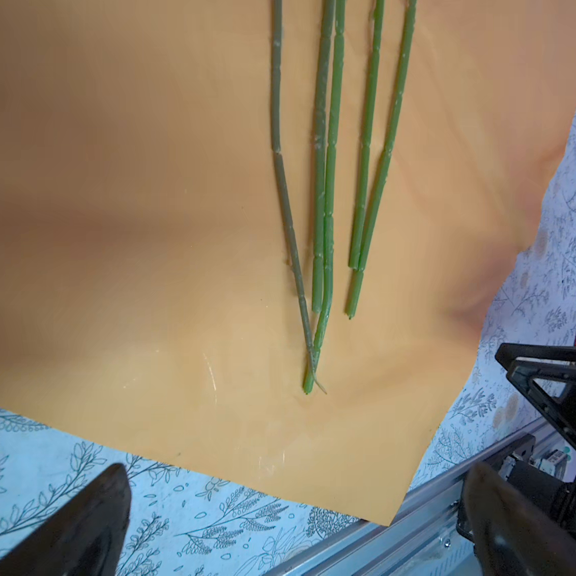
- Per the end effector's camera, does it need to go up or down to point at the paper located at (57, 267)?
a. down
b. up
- b
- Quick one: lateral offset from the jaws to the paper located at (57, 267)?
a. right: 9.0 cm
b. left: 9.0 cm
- b
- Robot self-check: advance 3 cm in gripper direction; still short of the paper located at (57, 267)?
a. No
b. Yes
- b
